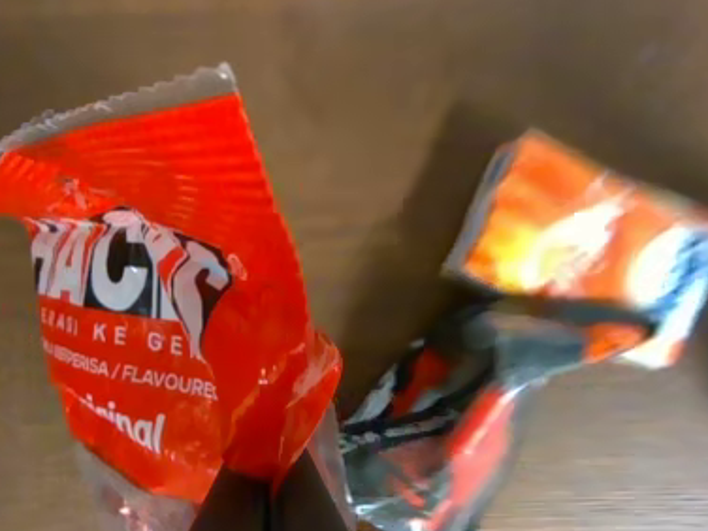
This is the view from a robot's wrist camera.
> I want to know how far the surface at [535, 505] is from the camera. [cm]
Roughly 23.2 cm from the viewpoint.
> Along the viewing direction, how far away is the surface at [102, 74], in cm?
Depth: 22.7 cm.
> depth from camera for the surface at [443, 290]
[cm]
That's 23.3 cm.
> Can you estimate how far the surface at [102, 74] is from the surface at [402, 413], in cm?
Straight line: 17.0 cm.
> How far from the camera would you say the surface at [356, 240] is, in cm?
About 23.2 cm.
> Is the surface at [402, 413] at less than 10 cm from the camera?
No.
